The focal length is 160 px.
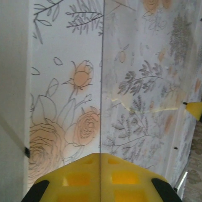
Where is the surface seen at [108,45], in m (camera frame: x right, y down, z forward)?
(0.005, -0.041, 0.120)

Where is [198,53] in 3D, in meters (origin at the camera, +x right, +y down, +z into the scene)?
(0.227, -0.111, 0.384)

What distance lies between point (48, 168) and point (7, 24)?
0.081 metres

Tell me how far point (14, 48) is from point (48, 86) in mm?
25

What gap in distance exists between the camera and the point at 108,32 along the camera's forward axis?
11.7 cm

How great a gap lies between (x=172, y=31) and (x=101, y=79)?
0.516 feet

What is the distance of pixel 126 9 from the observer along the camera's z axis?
13.0cm

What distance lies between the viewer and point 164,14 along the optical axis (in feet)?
0.617

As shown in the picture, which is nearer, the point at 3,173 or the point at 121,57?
the point at 3,173

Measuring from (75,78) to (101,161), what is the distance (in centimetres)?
5.1

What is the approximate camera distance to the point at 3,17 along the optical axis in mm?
65

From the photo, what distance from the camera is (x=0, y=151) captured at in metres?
0.073

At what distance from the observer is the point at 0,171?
2.91 inches

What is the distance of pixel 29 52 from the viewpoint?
0.251 ft

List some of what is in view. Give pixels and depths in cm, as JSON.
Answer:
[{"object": "pane", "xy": [100, 63], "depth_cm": 11.8}]

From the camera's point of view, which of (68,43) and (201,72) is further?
(201,72)

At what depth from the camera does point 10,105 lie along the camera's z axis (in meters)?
0.072

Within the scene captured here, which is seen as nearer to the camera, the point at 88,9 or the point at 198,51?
the point at 88,9
